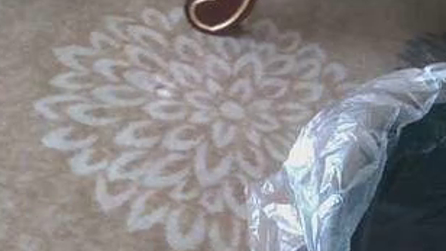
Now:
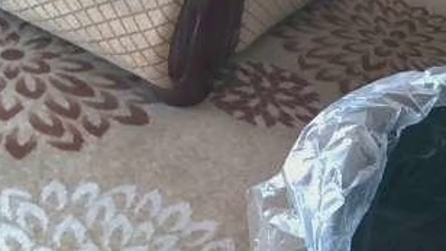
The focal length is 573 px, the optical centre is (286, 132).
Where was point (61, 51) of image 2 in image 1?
out of view
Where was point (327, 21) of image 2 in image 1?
out of view
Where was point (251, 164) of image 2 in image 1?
out of view
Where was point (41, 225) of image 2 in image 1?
out of view
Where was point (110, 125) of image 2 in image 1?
out of view
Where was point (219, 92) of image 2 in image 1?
out of view
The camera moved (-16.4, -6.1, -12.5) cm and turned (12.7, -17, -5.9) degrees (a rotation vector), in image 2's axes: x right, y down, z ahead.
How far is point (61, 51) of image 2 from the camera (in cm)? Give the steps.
Match in image 1: out of view, so can't triangulate
Depth by eye ~ 105.4 cm
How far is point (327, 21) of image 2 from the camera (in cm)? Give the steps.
Match in image 1: out of view, so can't triangulate
Depth by eye ~ 139.4 cm
